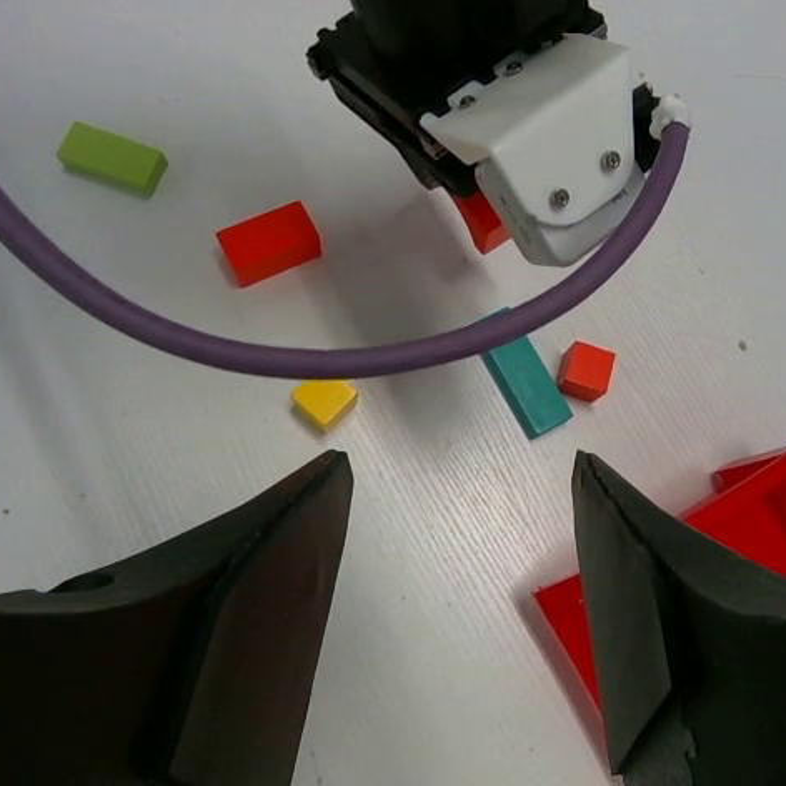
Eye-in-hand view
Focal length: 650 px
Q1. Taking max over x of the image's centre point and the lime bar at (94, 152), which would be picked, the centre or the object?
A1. the centre

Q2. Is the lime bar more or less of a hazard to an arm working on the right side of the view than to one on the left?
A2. less

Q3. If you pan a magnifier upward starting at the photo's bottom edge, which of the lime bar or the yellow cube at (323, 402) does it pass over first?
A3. the yellow cube

